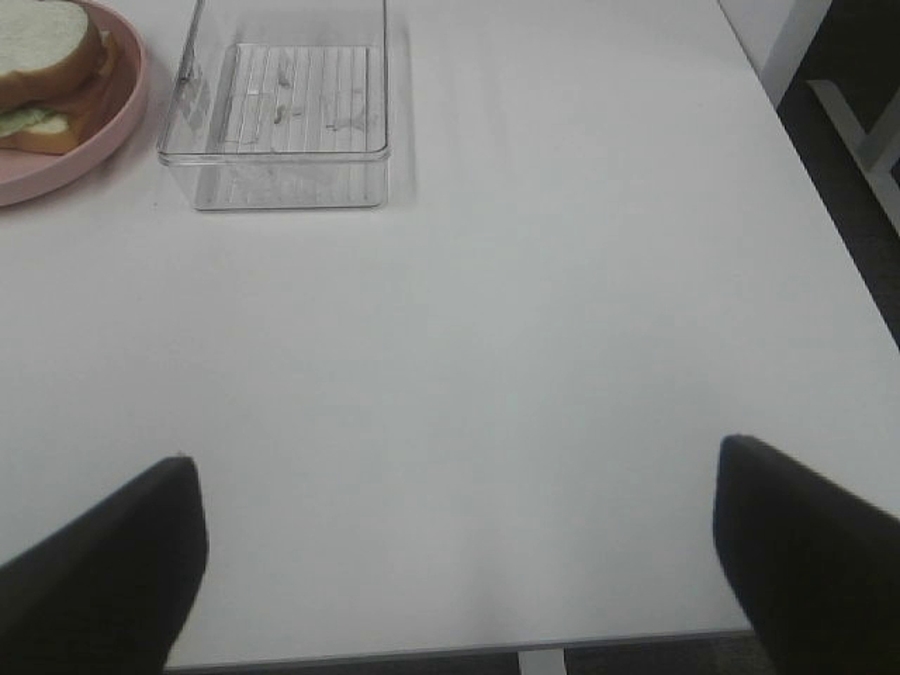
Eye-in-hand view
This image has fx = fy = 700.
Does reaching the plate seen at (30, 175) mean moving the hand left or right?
left
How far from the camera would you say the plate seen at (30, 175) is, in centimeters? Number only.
42.1
